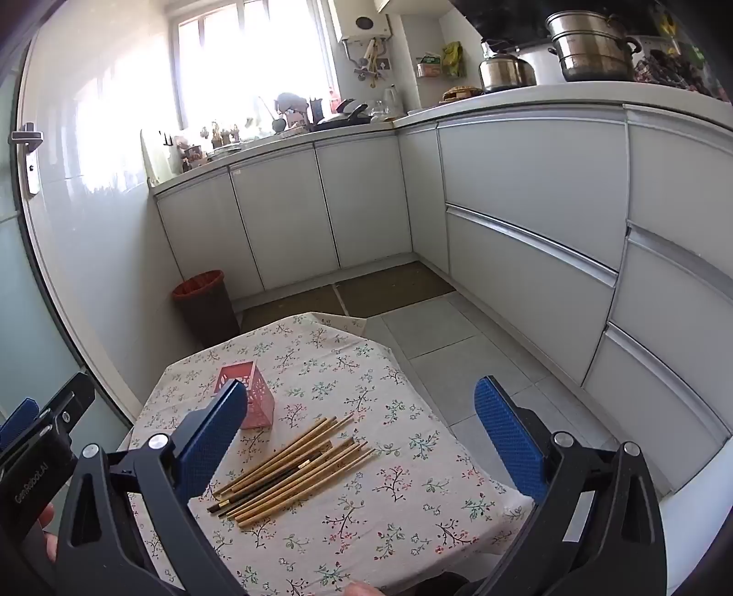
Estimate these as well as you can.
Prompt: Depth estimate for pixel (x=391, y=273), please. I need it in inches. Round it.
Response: about 59 in

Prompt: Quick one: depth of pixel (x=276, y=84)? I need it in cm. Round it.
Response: about 140 cm

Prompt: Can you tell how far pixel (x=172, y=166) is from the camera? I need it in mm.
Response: about 1197 mm

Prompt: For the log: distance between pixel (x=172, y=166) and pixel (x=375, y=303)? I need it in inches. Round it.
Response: about 54 in

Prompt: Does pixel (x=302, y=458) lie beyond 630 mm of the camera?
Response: no

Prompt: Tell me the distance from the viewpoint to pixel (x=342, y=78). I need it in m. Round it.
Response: about 1.41 m

